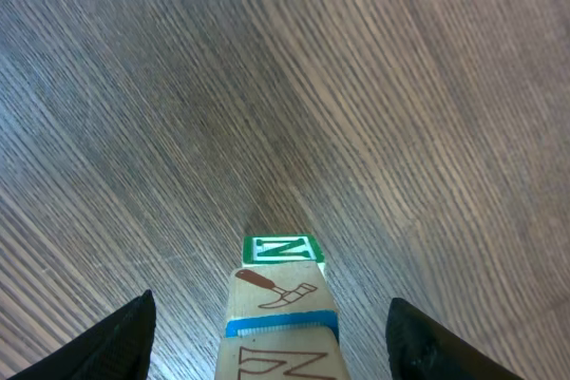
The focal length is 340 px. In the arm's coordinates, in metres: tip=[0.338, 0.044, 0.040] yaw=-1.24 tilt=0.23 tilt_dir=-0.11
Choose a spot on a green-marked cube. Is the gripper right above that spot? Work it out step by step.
Green-marked cube: pixel (268, 249)
Where the gripper would land: (270, 315)
Gap right in the image ≈ 0.003 m
Gap up in the image ≈ 0.004 m
Image right, in the arm's axes = (cos(yaw), sin(yaw)) = (cos(-1.24), sin(-1.24)) = (0.325, -0.946)
Image up, in the arm's axes = (-sin(yaw), cos(yaw)) = (0.946, 0.325)
Move = gap right × image right + gap up × image up = 0.003 × (0.325, -0.946) + 0.004 × (0.946, 0.325) = (0.005, -0.002) m
New position = tip + move = (0.338, 0.044) + (0.005, -0.002) = (0.343, 0.042) m
Distance to move = √(0.005² + (-0.002)²) = 0.005 m
Lined up (within 0.02 m)? 0.005 < 0.02, so yes
